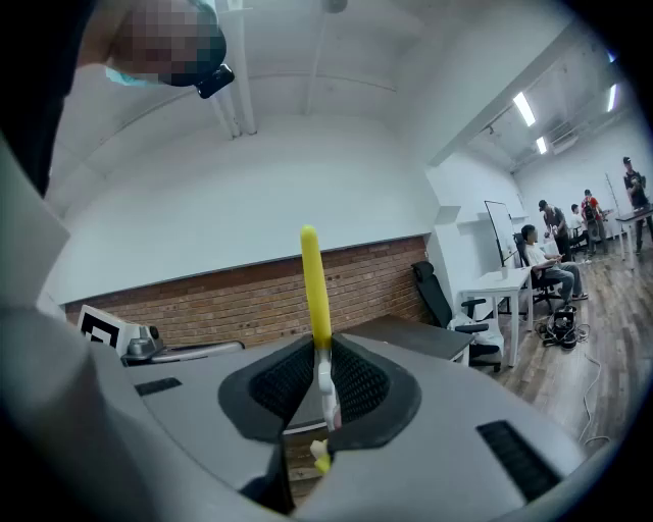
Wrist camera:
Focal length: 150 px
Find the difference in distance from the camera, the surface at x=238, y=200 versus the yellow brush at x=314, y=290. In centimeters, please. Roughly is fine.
101 cm
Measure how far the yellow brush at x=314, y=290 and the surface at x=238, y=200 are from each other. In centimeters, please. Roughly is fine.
133 cm
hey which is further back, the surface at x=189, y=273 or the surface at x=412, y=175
the surface at x=412, y=175
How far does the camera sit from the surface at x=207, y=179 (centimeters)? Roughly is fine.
109 cm
